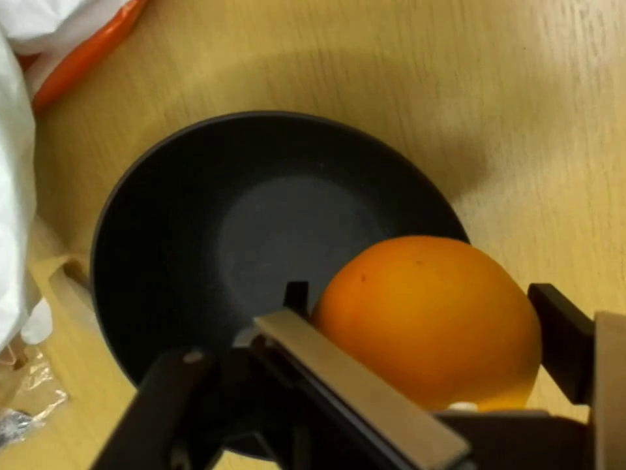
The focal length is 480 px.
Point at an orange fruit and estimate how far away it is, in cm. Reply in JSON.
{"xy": [425, 311], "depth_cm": 12.4}
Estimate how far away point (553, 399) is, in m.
0.285
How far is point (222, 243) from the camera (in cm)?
26.9
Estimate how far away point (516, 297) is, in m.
0.136
